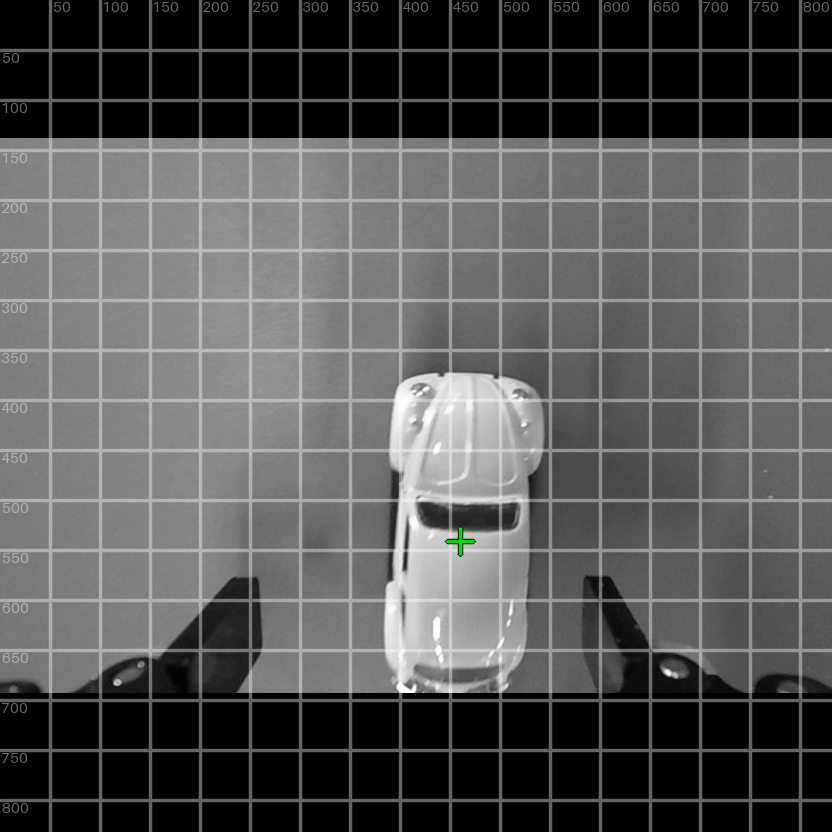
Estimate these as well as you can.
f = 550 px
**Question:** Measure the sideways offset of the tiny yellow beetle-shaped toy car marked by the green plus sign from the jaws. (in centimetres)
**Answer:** right 1.1 cm

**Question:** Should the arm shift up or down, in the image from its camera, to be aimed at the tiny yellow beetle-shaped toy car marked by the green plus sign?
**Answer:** up

